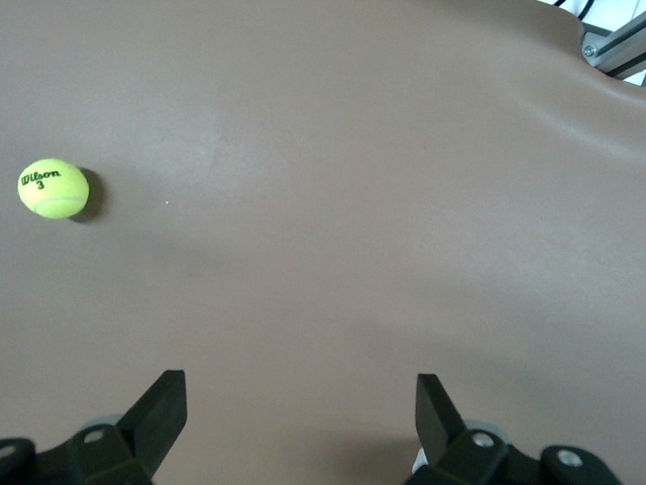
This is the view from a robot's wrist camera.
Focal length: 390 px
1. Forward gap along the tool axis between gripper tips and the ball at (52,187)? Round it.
0.27 meters along the approach axis.
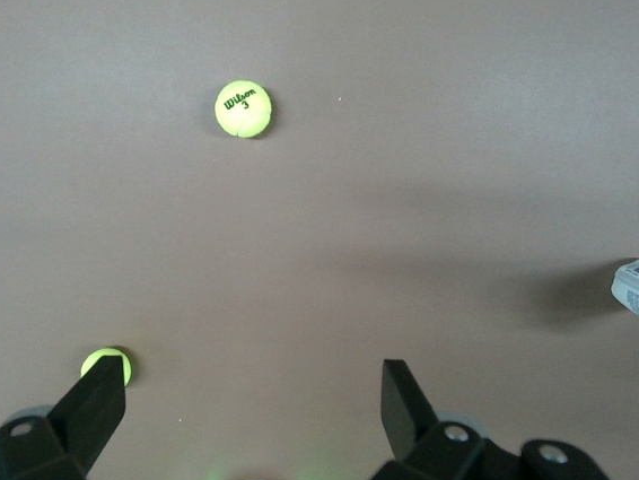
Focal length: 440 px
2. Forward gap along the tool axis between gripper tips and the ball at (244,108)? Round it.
0.37 meters along the approach axis.
